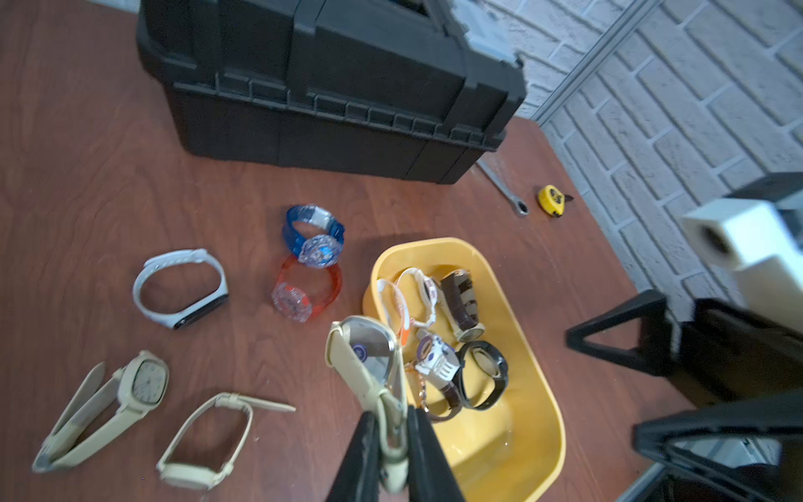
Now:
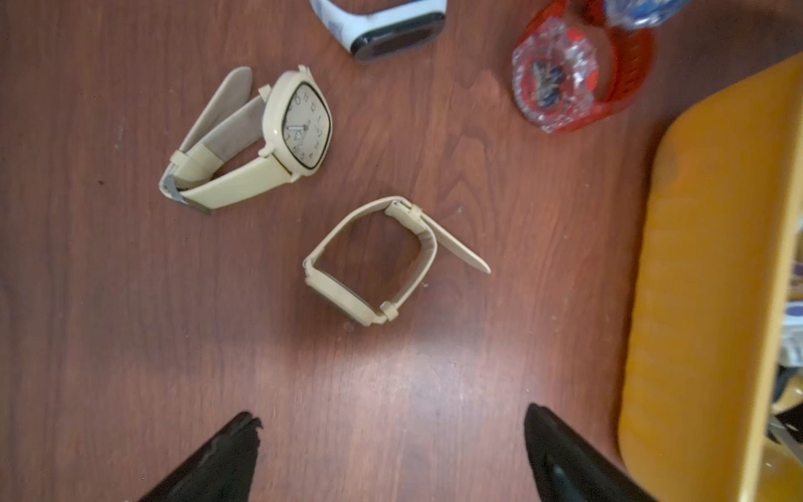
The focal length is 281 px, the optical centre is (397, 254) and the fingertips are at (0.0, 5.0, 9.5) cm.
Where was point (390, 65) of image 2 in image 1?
[202, 324]
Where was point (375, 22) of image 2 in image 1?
[186, 313]
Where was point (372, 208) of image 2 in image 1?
[204, 408]
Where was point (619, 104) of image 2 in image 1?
[330, 299]
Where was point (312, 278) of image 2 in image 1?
[165, 473]
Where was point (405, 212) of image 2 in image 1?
[227, 400]
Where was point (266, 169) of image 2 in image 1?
[122, 419]
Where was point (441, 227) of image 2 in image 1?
[254, 398]
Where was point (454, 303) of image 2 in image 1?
[281, 440]
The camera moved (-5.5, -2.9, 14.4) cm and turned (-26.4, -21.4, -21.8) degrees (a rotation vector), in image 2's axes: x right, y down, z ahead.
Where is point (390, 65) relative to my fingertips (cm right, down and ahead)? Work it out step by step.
Same point in image 1: (202, 324)
Lens distortion: small, but non-square pixels can throw off triangulation
Estimated depth ≈ 13.8 cm
Right of the camera ≈ -0.3 cm
Down from the camera ≈ -8.7 cm
Offset = (right, down, depth) − fingertips = (-0.3, -8.7, 13.8) − (0.0, 5.0, 9.5) = (-0.3, -13.7, 4.3) cm
Is that point where the fingertips would close? no
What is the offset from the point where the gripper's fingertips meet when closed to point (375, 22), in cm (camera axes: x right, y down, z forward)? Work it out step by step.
Same point in image 1: (186, 313)
Lens distortion: small, but non-square pixels can throw off triangulation
Estimated depth ≈ 11.8 cm
Right of the camera ≈ -0.9 cm
Down from the camera ≈ -9.1 cm
Offset = (right, down, depth) − fingertips = (-0.9, -9.1, 11.8) − (0.0, 5.0, 9.5) = (-0.9, -14.1, 2.3) cm
Is that point where the fingertips would close? no
